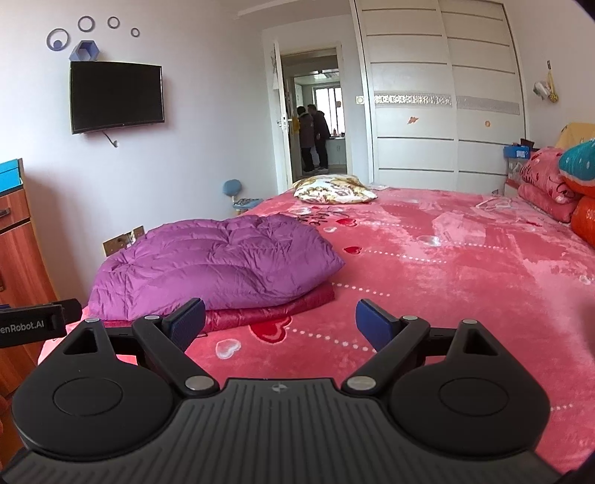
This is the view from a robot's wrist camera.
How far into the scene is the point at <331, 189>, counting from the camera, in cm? The depth is 132.2 cm.
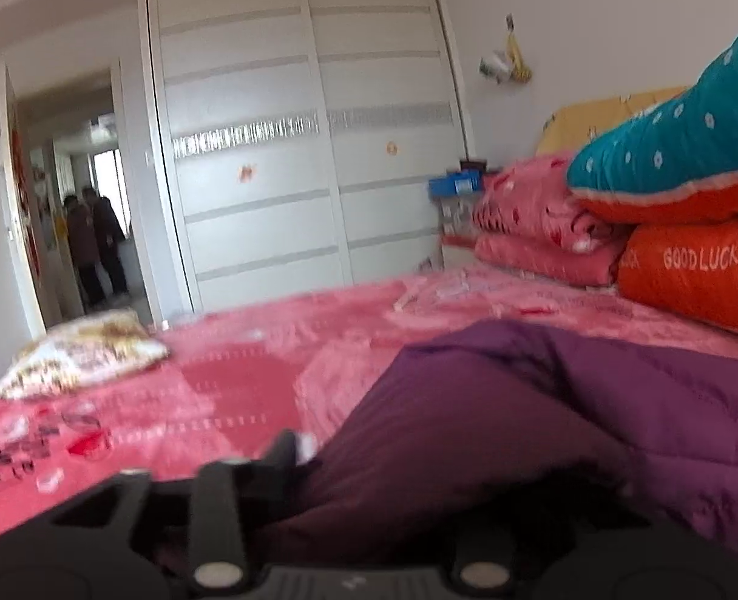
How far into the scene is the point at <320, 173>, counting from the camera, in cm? The depth is 225.5 cm.
